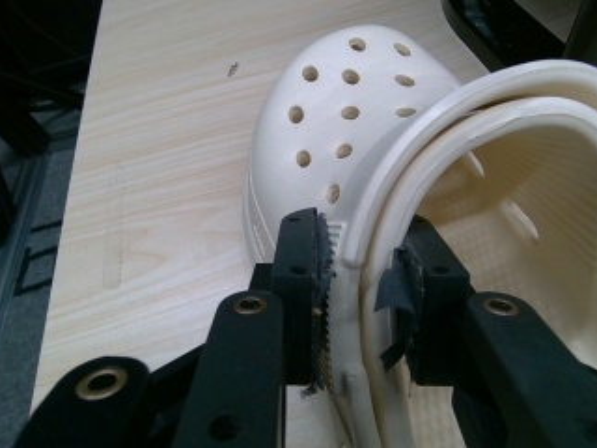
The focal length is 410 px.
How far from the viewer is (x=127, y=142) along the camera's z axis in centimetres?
26.6

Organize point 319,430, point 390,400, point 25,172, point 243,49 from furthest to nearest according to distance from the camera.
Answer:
point 25,172, point 243,49, point 319,430, point 390,400

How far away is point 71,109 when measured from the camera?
1373mm

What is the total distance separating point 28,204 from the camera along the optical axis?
1.147 meters

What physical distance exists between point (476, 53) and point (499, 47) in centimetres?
1.7

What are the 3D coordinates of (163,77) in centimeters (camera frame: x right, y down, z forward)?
(-9.9, -10.8, 30.2)

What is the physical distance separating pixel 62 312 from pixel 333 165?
154 millimetres

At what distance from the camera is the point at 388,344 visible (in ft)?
0.274

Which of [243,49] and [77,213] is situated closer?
[77,213]

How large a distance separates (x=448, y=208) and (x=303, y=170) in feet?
0.225

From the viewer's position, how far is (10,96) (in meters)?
1.187

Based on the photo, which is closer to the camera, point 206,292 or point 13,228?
point 206,292

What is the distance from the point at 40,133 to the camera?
1.267 metres

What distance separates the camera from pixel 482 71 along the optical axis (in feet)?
0.800

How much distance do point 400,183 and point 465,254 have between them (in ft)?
0.312

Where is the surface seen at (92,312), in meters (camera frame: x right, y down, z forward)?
(-0.098, 0.042, 0.197)

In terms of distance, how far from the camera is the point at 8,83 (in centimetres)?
113.6

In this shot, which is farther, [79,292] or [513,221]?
[79,292]

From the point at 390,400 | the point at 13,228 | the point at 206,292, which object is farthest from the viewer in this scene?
the point at 13,228

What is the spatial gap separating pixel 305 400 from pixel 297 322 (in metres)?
0.093

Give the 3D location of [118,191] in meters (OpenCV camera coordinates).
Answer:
(-0.105, -0.019, 0.242)

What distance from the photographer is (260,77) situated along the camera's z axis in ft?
0.921

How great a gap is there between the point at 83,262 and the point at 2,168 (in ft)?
4.271
